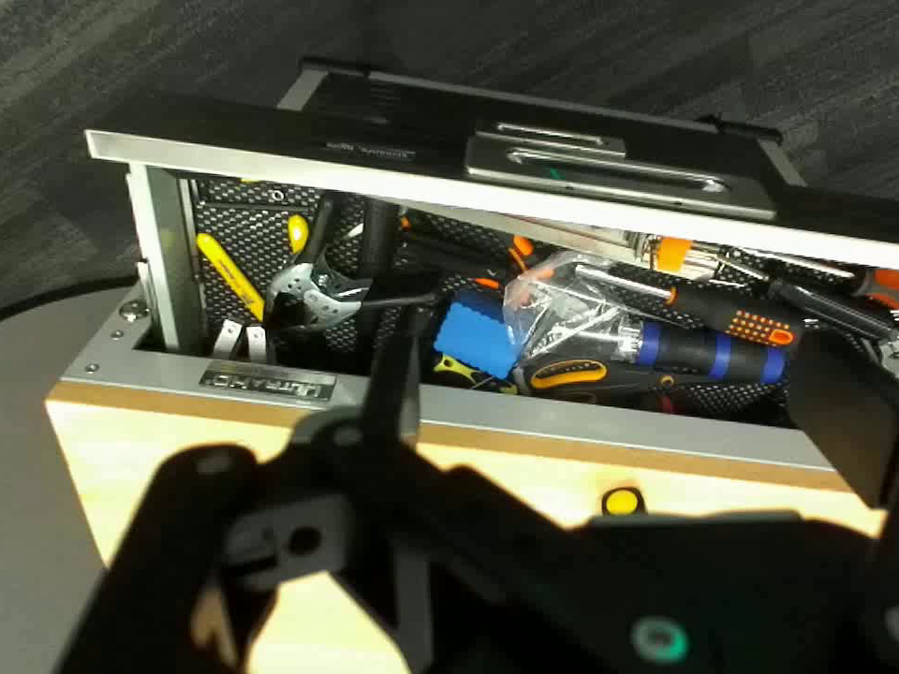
Input: Need depth of the handle at (618, 177) from the camera. Roughly is fine.
Output: Estimated at 467 millimetres.
Input: Depth to the blue block at (476, 334), please. Roughly is fine.
Output: The blue block at (476, 334) sits about 551 millimetres away.
Input: Hey, how wide's the blue block at (476, 334)? Roughly is fine.
Output: Approximately 62 millimetres.
Input: Estimate the true distance between the blue block at (476, 334) and the handle at (618, 177). Roughly is fine.
Output: Best guess: 169 millimetres.
